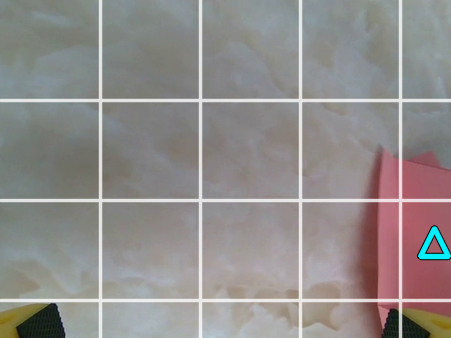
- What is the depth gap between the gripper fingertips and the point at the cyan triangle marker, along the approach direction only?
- 112 millimetres
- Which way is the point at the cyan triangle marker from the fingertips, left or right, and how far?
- right: 139 millimetres
